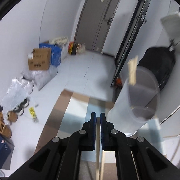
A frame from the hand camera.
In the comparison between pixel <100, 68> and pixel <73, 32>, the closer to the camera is pixel <100, 68>.
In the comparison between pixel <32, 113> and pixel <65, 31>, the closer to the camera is pixel <32, 113>.
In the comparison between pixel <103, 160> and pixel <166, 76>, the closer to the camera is pixel <103, 160>.
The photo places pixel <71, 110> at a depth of 26.1 centimetres.
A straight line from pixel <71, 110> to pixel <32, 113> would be 56.6 centimetres long.
